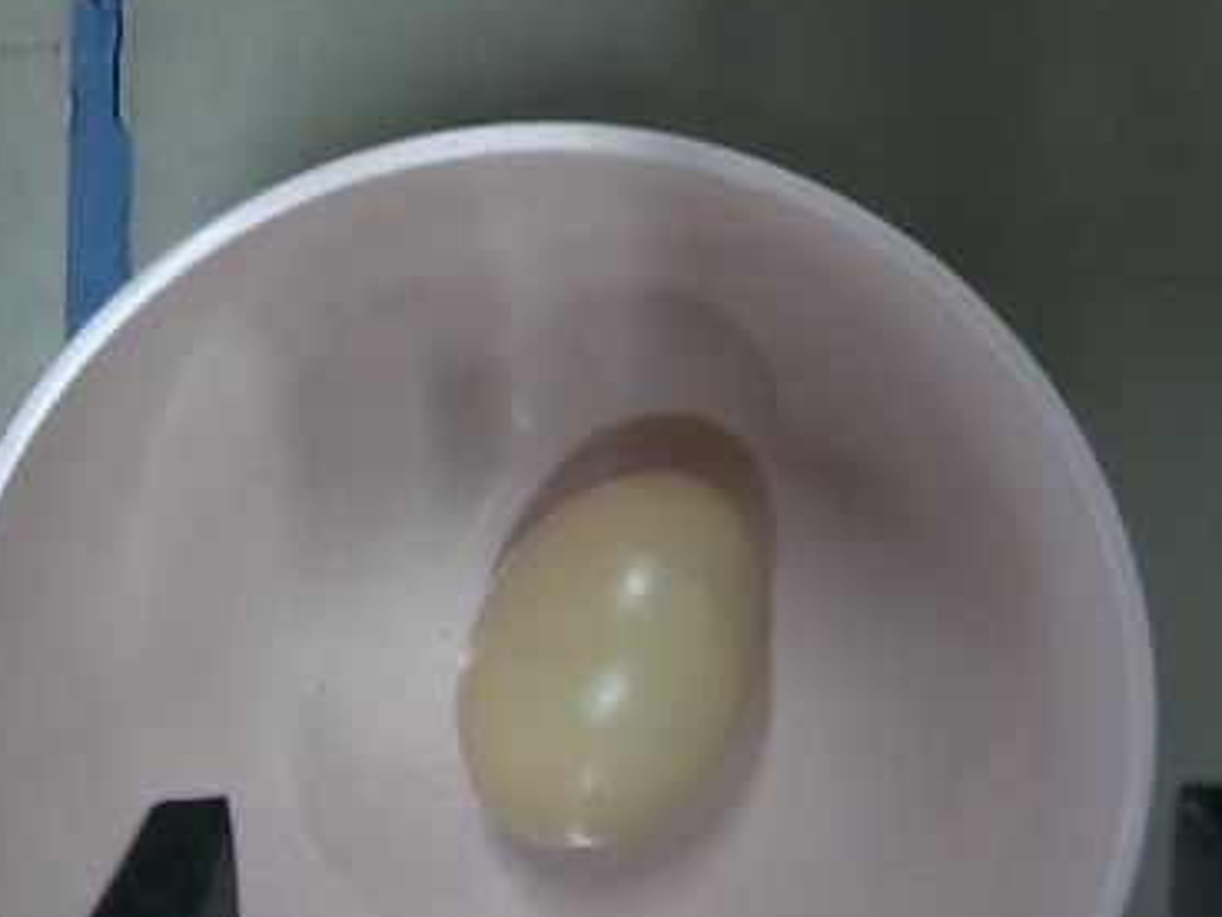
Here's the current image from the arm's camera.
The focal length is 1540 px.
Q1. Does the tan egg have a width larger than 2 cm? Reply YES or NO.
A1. YES

